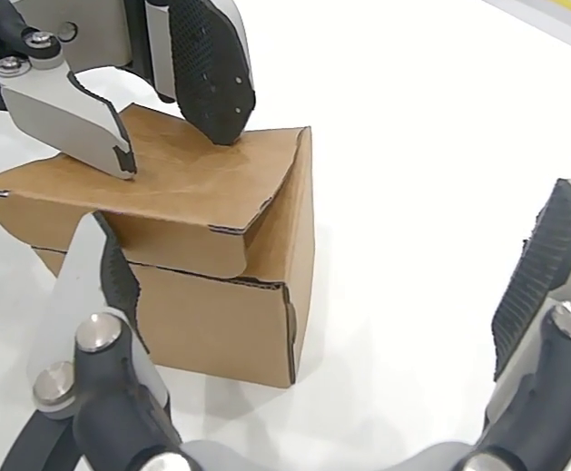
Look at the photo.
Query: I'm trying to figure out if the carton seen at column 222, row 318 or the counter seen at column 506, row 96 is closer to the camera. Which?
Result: the carton
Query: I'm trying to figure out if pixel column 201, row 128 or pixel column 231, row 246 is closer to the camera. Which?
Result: pixel column 231, row 246
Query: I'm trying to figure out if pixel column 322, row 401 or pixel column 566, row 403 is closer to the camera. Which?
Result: pixel column 566, row 403
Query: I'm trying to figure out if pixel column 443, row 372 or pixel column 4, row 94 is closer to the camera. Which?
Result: pixel column 4, row 94
